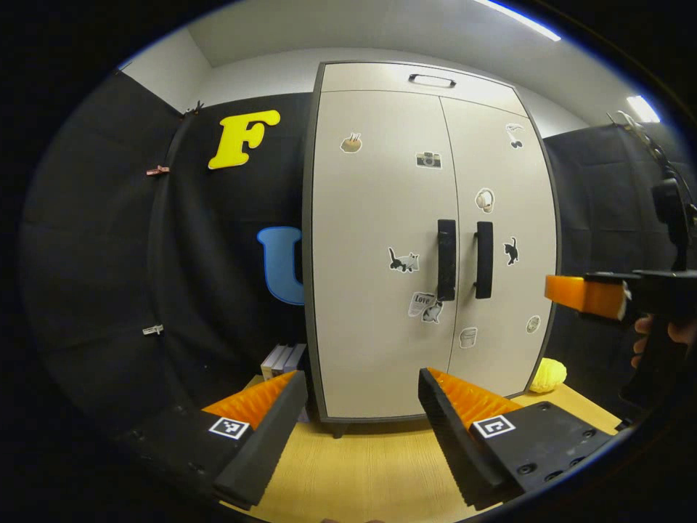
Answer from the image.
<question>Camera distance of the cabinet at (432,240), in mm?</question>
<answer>378 millimetres</answer>
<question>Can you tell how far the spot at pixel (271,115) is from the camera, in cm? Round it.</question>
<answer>73 centimetres</answer>
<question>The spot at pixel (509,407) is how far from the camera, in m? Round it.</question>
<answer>0.07 metres</answer>
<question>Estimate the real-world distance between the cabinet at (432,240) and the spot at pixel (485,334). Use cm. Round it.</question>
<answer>24 centimetres</answer>
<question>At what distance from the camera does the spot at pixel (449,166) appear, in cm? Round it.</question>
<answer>37 centimetres</answer>
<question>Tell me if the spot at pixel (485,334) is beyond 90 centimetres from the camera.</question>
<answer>no</answer>
